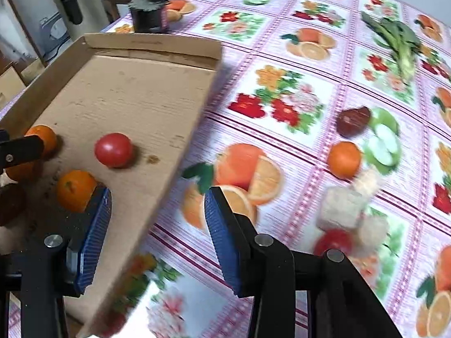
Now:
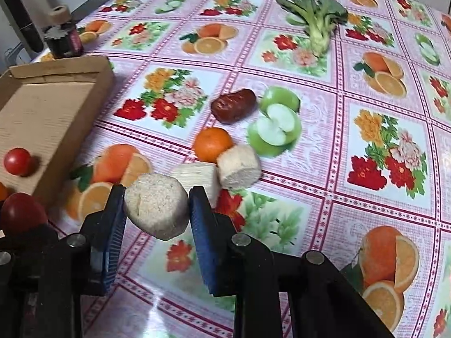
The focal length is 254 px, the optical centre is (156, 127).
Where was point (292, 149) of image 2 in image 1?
[396, 170]
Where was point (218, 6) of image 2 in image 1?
[308, 10]
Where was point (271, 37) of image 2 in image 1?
[365, 55]
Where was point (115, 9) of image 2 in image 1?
out of view
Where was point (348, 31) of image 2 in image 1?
[423, 62]
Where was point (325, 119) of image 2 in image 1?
[416, 146]
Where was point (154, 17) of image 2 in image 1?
[243, 8]
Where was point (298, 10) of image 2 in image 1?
[385, 33]
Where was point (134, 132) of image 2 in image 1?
[256, 132]
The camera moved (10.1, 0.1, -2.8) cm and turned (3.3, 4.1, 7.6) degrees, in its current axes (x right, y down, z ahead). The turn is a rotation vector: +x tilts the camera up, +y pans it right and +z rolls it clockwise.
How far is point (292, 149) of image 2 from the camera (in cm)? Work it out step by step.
Match in image 1: (396, 170)
Lens distortion: too large to triangulate
Depth by eye ~ 19.5 cm
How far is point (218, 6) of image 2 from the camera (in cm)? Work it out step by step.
Match in image 1: (308, 10)
Lens distortion: too large to triangulate
Depth by eye ~ 40.8 cm
